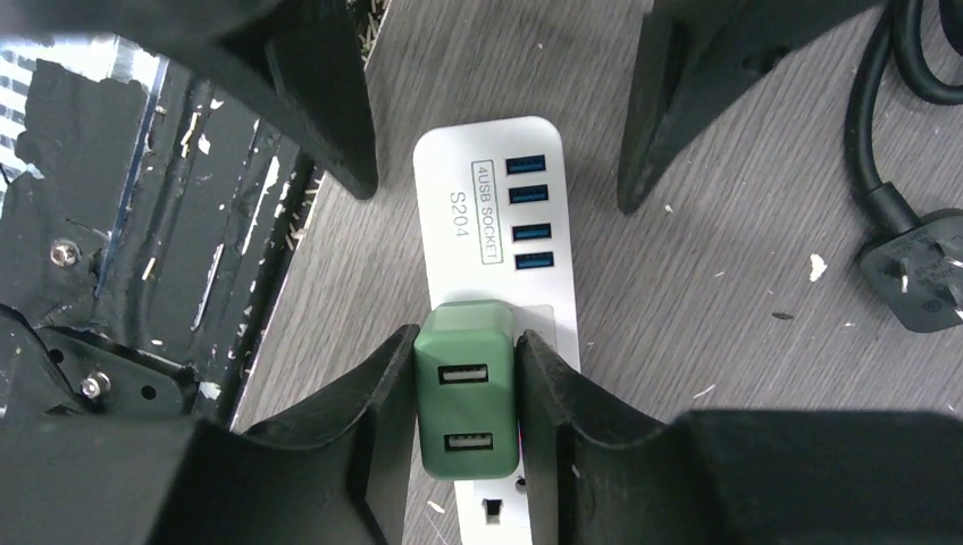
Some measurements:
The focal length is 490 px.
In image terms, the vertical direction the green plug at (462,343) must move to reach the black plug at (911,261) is up.
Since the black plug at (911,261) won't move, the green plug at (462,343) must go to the right in the image to meet it.
